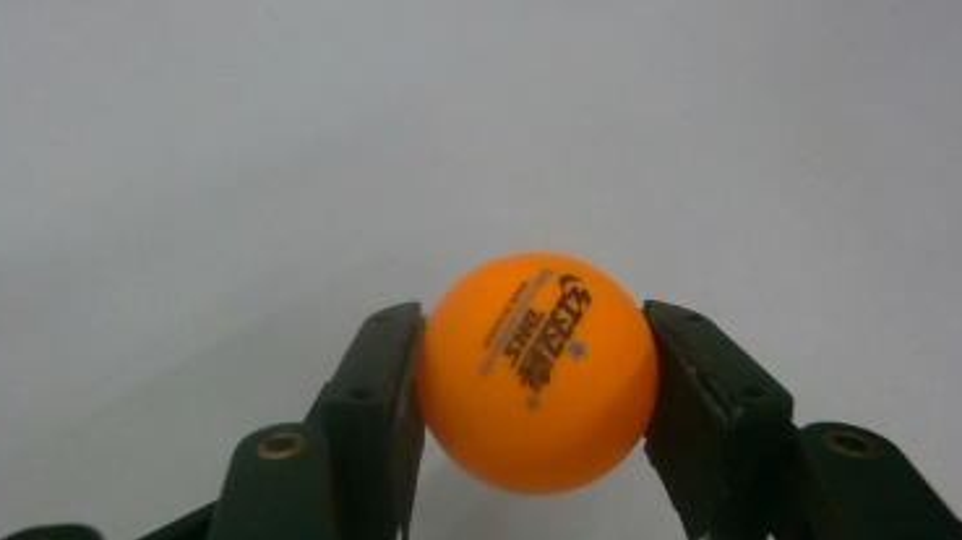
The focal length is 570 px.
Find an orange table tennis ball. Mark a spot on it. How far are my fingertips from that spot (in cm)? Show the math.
Where the fingertips would meet: at (525, 350), depth ≈ 11.4 cm
Orange table tennis ball: at (535, 379), depth ≈ 7.6 cm
Forward = object depth - fingertip depth = 7.6 - 11.4 = -3.8 cm
Right of the fingertips ≈ -0.2 cm
Down from the fingertips ≈ 0.1 cm
Distance = sqrt(forward^2 + right^2 + down^2) = sqrt((-3.8)^2 + (-0.2)^2 + 0.1^2) = 3.8 cm
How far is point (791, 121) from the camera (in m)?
0.255
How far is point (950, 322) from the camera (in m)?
0.212
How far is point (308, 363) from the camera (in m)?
0.159
